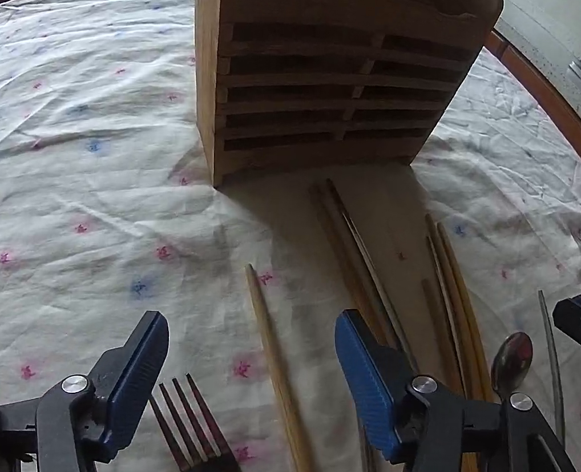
What's the depth of point column 495, row 455 in this frame (centimeters)? Round it.
Answer: 6cm
What's the depth of point column 368, row 262 in this frame (centimeters)? Round it.
Answer: 18cm
What's the depth of point column 122, row 145 in this frame (centimeters)? Round it.
Answer: 18cm
What's the depth of point column 307, row 158 in this frame (centimeters)? Round it.
Answer: 19cm
What's the depth of point column 425, row 405 in this frame (centimeters)? Round it.
Answer: 7cm
What's the depth of point column 124, row 341 in this frame (centimeters)? Round it.
Answer: 13cm
